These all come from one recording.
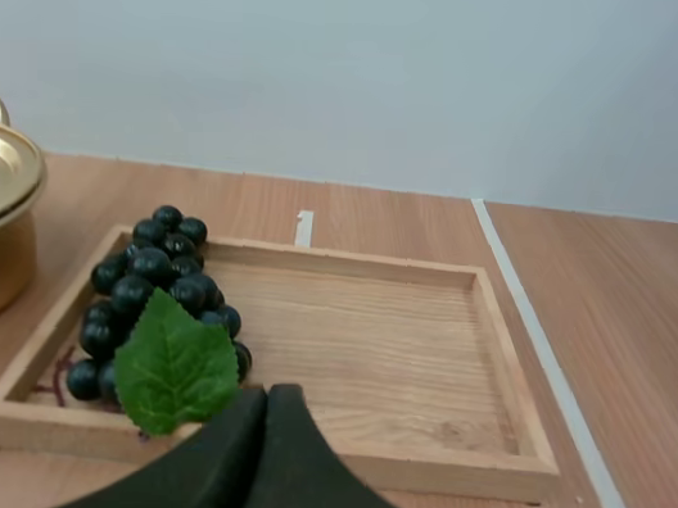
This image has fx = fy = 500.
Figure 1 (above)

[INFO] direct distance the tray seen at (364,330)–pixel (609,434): 6 inches.
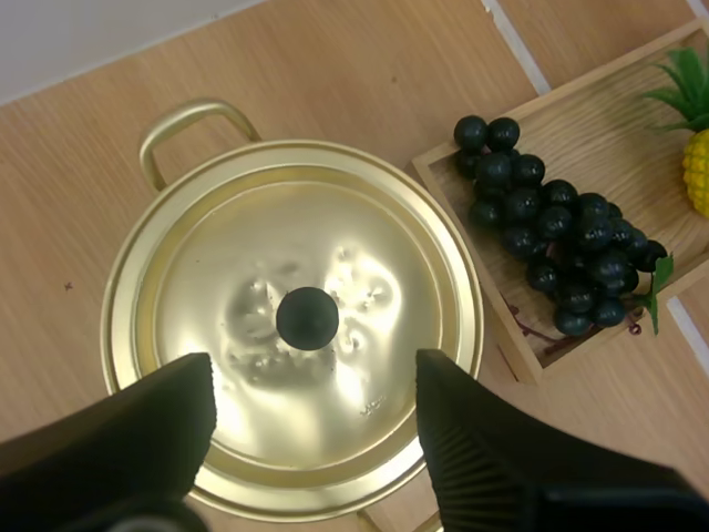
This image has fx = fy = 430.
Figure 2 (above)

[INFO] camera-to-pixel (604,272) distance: 9 inches.
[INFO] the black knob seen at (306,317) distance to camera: 7 inches.
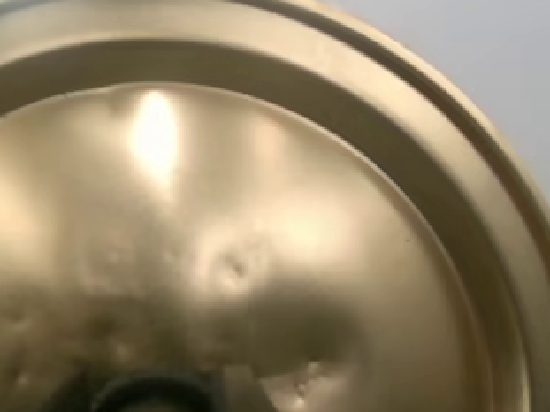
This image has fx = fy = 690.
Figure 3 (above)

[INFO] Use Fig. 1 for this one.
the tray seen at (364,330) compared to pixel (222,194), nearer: The tray seen at (364,330).
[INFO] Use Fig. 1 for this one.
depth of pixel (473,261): 16 inches.
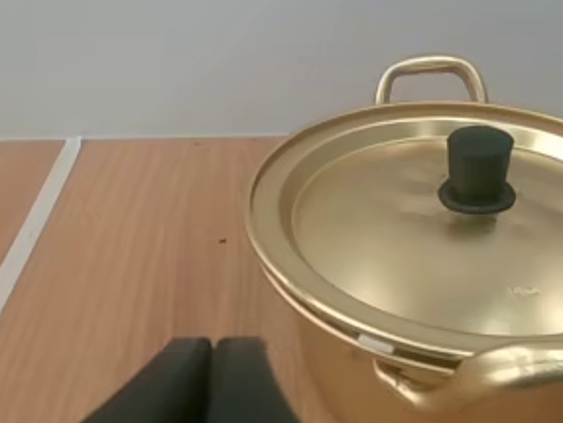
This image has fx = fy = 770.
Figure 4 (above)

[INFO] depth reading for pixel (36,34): 18 inches.
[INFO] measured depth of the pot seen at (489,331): 9 inches.
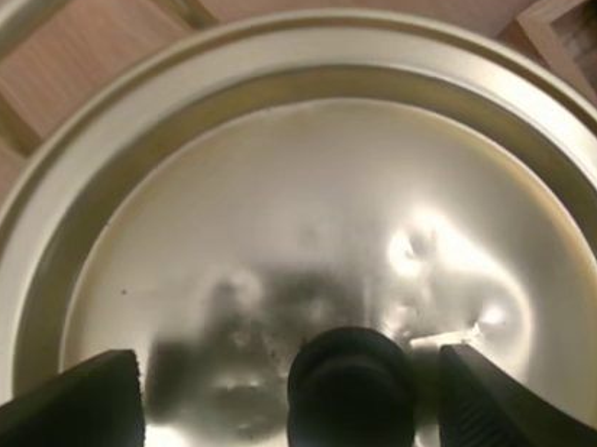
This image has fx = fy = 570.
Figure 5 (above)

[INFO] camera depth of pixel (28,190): 5 inches.
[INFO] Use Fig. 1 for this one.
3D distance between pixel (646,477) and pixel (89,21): 20 inches.
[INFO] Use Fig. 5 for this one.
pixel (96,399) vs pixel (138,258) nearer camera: Pixel (96,399).
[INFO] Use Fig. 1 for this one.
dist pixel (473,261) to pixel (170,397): 11 inches.
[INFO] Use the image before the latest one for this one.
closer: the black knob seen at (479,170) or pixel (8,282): The black knob seen at (479,170).
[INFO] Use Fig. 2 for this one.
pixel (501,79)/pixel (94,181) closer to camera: Pixel (94,181).
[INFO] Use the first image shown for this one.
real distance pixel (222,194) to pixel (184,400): 10 inches.
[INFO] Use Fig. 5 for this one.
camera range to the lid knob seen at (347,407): 4 inches.
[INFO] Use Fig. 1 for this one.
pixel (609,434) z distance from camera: 11 inches.
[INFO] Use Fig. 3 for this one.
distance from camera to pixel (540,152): 19 inches.
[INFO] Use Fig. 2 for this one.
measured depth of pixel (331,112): 11 inches.
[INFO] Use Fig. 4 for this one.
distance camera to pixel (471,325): 9 inches.
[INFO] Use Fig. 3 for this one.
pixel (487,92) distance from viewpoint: 19 inches.
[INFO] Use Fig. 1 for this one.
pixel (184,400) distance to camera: 9 inches.
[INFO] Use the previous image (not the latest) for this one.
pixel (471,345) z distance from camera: 9 inches.
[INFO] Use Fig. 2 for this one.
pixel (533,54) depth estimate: 13 inches.
